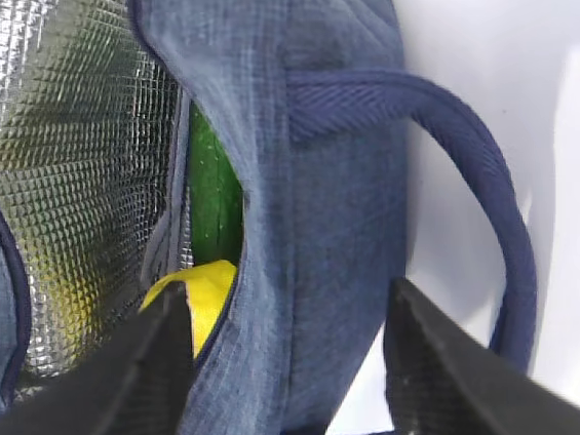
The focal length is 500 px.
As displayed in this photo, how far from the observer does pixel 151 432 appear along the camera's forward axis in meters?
0.09

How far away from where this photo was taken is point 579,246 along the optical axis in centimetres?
17.4

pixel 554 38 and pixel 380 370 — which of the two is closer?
pixel 554 38

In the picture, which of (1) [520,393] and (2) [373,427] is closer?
(1) [520,393]

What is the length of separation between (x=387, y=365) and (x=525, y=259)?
10.1 cm

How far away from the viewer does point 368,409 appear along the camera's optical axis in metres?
0.29

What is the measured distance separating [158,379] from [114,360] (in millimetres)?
12

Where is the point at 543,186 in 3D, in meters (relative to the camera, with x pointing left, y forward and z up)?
(-0.094, 0.188, 0.012)

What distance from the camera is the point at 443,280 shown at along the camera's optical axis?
23.5 cm

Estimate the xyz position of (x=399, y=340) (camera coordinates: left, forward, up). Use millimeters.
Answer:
(-22, 103, -25)

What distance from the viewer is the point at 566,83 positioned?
181 millimetres

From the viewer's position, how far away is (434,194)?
243 mm

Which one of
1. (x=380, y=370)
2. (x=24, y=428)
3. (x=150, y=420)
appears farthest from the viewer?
(x=380, y=370)

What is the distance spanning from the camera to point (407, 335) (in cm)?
9.8

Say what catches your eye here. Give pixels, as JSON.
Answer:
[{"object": "cucumber", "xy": [213, 195]}]

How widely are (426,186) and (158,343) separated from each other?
18.4 centimetres

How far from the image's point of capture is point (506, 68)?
0.21 meters
